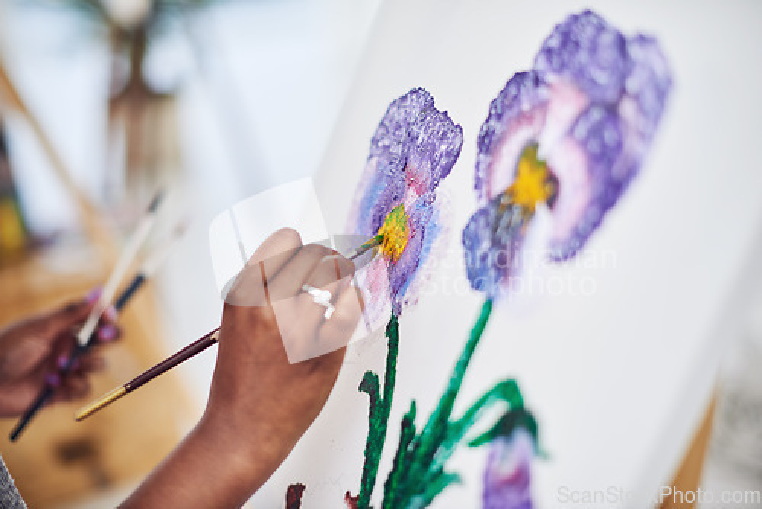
(1) dist the paintbrush at <182, 354> to the point at <653, 159>?
Solution: approx 28.5 centimetres
(2) dist the point at <511, 284> to the point at <666, 403>?
Solution: approx 9.1 centimetres
(3) What's the camera depth reading for the paintbrush at <182, 354>?
Solution: 54.8 centimetres.
